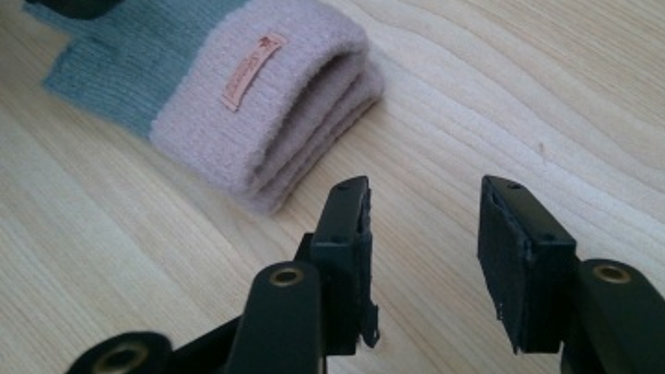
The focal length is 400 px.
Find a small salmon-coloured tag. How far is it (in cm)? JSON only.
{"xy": [271, 41], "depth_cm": 14.4}
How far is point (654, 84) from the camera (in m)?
0.173
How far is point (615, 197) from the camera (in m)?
0.161
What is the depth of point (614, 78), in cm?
17.5
